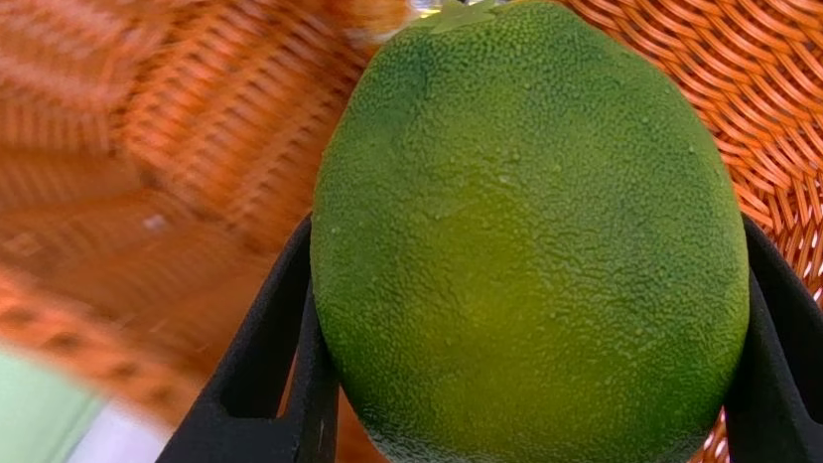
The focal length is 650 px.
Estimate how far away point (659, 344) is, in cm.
8.3
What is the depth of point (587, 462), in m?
0.087
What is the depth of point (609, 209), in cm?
8.0
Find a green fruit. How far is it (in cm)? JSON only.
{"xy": [531, 270], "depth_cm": 7.9}
